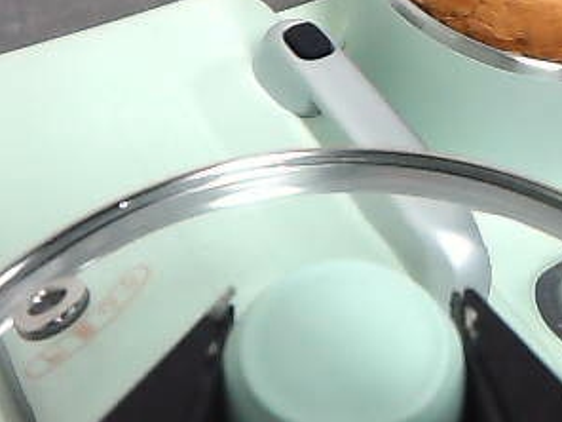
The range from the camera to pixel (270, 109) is 14.6 in.
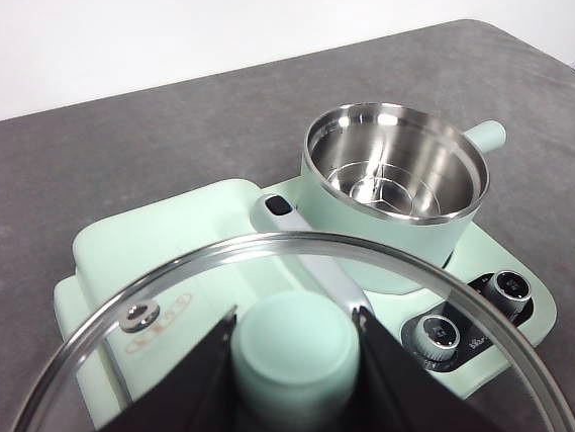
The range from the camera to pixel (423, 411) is 2.9 in.
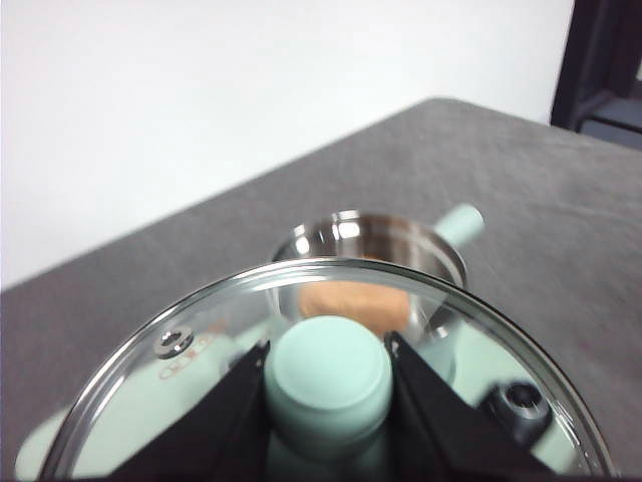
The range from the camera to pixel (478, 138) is 33.3 in.
